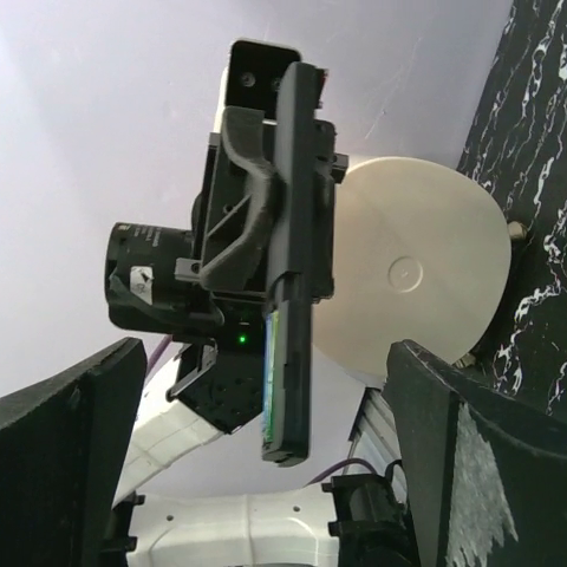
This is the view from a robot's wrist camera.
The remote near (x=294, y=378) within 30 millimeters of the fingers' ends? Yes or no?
Yes.
